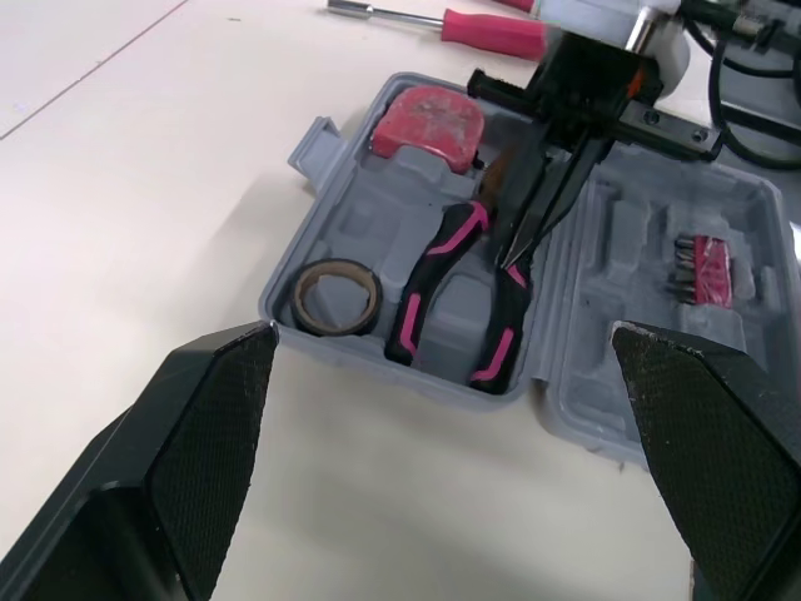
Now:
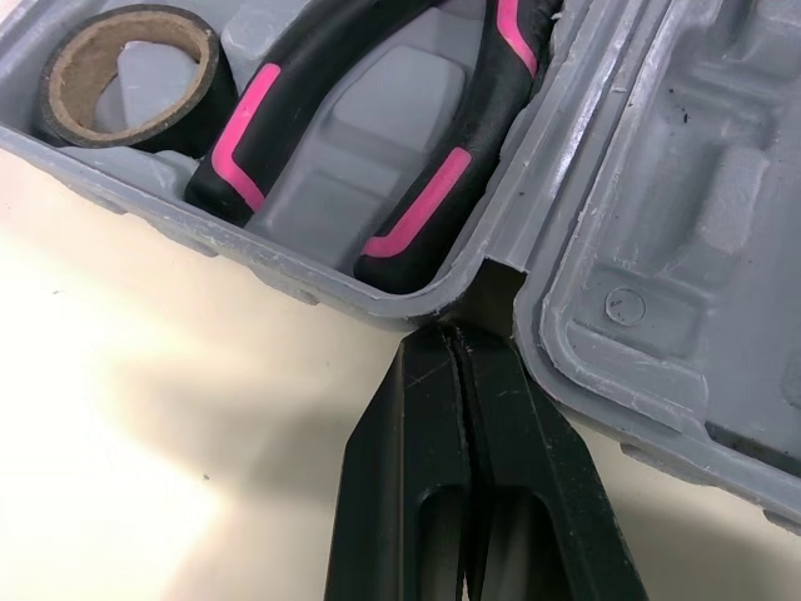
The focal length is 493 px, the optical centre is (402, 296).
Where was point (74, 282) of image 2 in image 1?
[157, 310]
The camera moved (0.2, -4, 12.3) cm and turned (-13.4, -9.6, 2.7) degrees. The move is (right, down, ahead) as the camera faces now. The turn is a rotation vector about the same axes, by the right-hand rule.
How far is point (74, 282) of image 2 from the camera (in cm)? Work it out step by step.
Match in image 1: (157, 310)
Lens distortion: small
With the camera's turn undone = (157, 310) rotated by (13.4, 9.6, -2.7) degrees = (248, 205)
Parallax in x = 248 - 74 = 174 px
Pixels from centre = 248 - 402 = -154 px
Depth = (focal length * move right - pixels from centre * move ahead) / parallax = (493 * 0.2 - (-154) * 12.3) / 174 = (98.6 - (-1894.2)) / 174 = 1992.8 / 174 = 11.5 cm
